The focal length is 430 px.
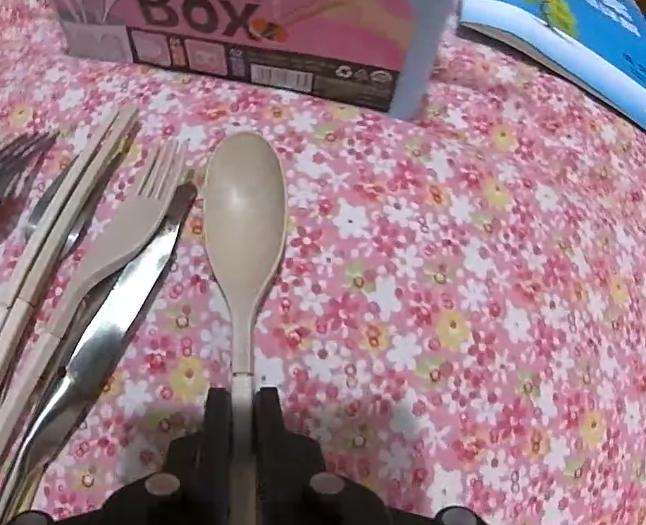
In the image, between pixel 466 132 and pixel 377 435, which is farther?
pixel 466 132

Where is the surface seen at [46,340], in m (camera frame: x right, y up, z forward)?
(-0.087, -0.024, 0.115)

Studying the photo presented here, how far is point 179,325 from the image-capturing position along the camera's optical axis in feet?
0.431

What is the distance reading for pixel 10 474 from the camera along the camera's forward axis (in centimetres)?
10.1

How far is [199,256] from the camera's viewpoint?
0.141m

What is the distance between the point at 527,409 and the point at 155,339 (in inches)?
5.04

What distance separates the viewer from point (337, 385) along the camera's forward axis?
129 millimetres

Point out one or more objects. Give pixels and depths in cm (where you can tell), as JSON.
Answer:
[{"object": "glossy blue booklet", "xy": [582, 8]}, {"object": "beige spoon", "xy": [243, 212], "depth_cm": 13.9}, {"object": "beige plastic fork", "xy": [132, 226], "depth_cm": 13.7}, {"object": "steel knife", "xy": [125, 311], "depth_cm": 12.5}]

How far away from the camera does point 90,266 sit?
0.126m

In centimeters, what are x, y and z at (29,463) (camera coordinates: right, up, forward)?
(-9.2, -6.5, 10.4)

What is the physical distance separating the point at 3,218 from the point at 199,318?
0.096 m

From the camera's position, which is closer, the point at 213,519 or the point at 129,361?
the point at 213,519

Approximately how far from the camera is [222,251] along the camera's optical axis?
0.134 metres

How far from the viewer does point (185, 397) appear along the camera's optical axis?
0.405 feet

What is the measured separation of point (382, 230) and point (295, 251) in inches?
1.26

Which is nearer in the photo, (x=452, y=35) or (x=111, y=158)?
(x=111, y=158)

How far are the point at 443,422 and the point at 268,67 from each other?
15.0 centimetres

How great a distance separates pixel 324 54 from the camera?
0.157m
